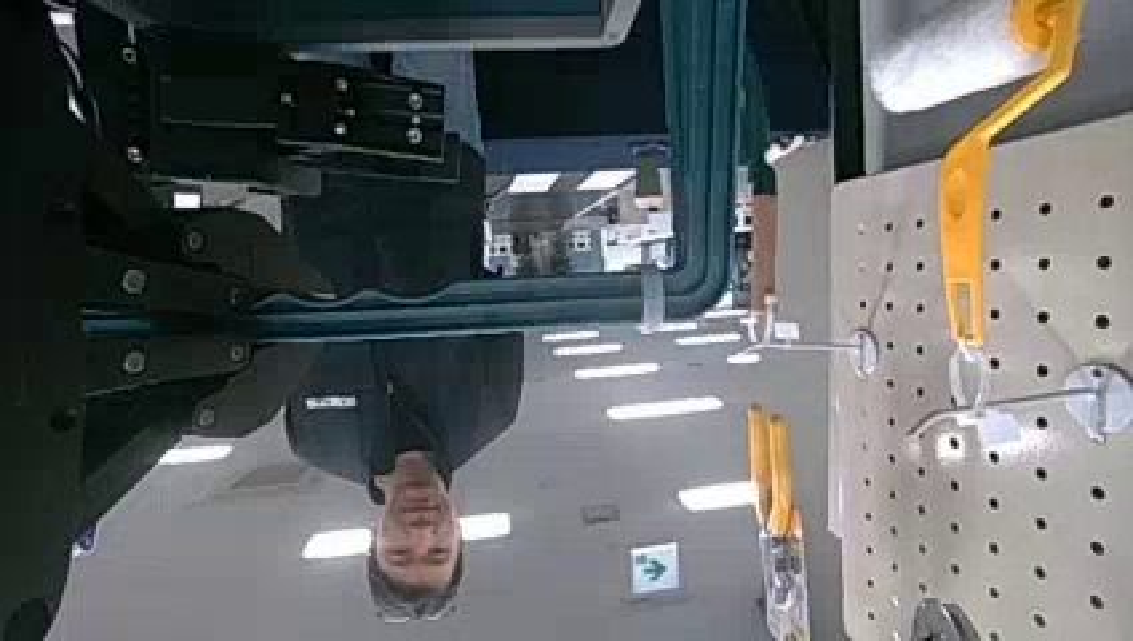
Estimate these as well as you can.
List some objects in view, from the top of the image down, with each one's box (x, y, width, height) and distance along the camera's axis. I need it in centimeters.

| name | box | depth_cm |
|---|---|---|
| yellow handled tool | [941, 0, 144, 347] | 21.9 |
| beige pegboard | [831, 115, 302, 526] | 32.6 |
| metal pegboard hook | [735, 304, 147, 75] | 45.0 |
| ceiling light | [575, 363, 85, 16] | 468.2 |
| metal pegboard hook | [906, 363, 227, 80] | 28.0 |
| ceiling light | [607, 398, 117, 24] | 432.3 |
| ceiling light | [679, 481, 77, 32] | 366.6 |
| ceiling light | [460, 513, 50, 29] | 349.6 |
| ceiling light | [302, 529, 72, 32] | 350.1 |

